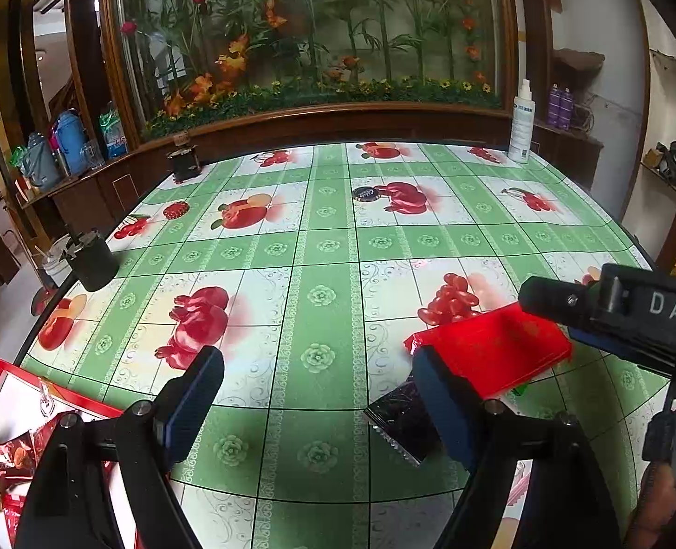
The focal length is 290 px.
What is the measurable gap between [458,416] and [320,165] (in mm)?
443

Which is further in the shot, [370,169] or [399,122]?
[399,122]

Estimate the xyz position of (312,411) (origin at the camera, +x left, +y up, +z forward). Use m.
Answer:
(0.015, -0.083, 0.159)

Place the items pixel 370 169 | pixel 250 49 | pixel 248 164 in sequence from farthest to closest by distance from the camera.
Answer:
pixel 250 49 > pixel 248 164 > pixel 370 169

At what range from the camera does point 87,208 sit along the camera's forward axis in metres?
1.004

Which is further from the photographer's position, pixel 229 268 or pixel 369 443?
pixel 229 268

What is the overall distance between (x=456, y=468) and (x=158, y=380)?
21.0 centimetres

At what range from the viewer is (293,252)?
277 mm

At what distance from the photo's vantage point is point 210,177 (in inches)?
18.39

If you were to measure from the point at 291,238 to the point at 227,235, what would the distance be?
0.080m

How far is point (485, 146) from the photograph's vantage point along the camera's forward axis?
52.5cm

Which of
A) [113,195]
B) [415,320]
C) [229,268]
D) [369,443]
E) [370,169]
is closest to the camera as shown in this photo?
[369,443]

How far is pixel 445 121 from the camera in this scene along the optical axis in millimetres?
1046

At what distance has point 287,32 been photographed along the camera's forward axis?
84.0cm

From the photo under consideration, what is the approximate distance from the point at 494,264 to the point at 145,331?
0.329m

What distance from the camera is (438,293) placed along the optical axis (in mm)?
225

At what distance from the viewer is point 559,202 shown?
0.343 m

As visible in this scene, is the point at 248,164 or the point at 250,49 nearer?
the point at 248,164

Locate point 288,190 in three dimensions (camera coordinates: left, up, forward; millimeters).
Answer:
(68, 117, 386)

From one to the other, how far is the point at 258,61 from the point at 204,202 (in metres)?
0.938

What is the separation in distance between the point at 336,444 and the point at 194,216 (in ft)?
1.117

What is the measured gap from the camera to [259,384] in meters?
0.174

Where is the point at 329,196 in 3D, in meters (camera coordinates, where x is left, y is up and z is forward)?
(0.010, 0.100, 0.362)
